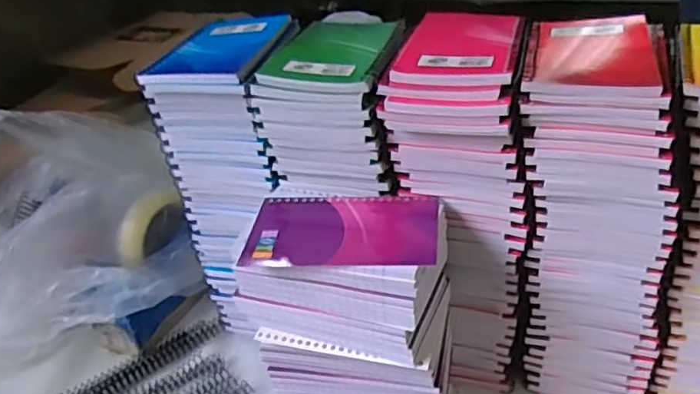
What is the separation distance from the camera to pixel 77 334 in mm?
617

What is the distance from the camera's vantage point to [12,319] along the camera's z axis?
563 mm

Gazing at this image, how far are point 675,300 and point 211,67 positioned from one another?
395mm

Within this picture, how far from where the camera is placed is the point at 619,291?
442 mm

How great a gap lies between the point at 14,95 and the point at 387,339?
44.41 inches

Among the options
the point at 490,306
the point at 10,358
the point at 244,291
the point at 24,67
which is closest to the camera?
the point at 244,291

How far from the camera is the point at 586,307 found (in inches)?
18.18

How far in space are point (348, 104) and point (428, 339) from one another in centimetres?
17.1

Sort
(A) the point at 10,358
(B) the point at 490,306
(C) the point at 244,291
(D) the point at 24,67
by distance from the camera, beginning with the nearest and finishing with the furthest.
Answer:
(C) the point at 244,291 < (B) the point at 490,306 < (A) the point at 10,358 < (D) the point at 24,67

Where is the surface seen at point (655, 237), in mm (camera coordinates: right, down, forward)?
(202, 27, 405)

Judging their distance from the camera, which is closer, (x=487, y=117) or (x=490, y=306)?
(x=487, y=117)

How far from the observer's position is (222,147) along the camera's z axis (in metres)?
0.52

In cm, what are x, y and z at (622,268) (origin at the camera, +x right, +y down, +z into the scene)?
(19.1, 5.0, 42.9)

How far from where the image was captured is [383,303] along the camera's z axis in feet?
1.28

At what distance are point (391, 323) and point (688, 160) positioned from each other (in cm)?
21.9

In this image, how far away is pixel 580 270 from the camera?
44.4cm

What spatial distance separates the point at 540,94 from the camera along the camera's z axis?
1.279 feet

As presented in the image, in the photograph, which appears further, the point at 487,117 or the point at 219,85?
the point at 219,85

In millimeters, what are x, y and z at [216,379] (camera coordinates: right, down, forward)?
(-124, 170, 568)

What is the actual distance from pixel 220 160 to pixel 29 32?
916 millimetres

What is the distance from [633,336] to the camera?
46.2 cm

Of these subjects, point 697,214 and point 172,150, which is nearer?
point 697,214

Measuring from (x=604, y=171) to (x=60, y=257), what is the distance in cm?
49.1
